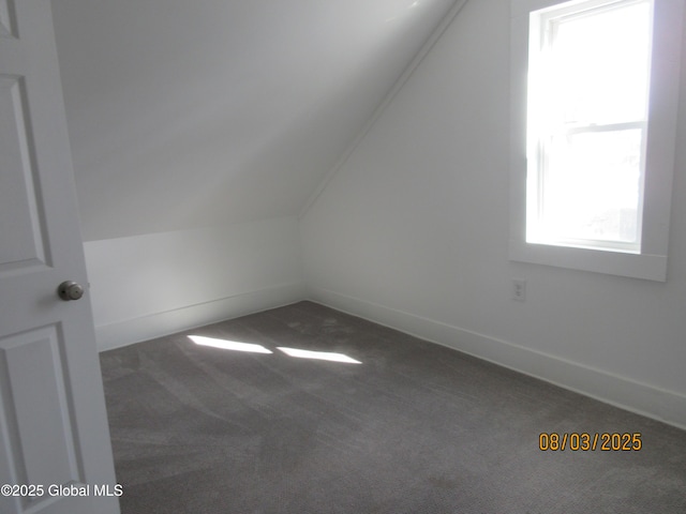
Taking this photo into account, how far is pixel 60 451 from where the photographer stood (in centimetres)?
178

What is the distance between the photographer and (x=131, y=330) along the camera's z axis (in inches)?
151

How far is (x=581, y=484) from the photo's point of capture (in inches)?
79.5

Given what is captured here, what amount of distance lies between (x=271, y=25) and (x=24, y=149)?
1.37 metres

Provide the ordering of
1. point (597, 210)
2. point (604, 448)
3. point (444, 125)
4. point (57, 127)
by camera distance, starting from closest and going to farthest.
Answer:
point (57, 127) < point (604, 448) < point (597, 210) < point (444, 125)

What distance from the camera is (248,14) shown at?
2398mm

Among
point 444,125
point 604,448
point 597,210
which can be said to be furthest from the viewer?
point 444,125

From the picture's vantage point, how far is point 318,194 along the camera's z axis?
4.42 metres

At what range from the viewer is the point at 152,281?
393cm

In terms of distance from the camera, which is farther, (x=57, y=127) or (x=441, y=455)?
(x=441, y=455)

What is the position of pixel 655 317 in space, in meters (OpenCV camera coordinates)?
(1.48, 0.29, 2.41)

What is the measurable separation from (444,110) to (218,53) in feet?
4.64

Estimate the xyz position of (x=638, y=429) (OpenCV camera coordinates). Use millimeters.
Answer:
(1361, 798, 2348)

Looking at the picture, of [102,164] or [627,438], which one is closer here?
[627,438]

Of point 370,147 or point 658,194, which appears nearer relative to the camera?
point 658,194

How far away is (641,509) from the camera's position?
6.12ft

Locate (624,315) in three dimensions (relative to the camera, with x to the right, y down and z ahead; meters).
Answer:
(1.39, 0.29, 2.52)

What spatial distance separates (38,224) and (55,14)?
2.90ft

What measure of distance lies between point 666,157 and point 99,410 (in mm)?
2565

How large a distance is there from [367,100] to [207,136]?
1.12 meters

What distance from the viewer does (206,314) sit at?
13.8ft

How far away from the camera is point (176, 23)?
89.4 inches

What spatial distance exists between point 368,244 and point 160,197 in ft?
5.15
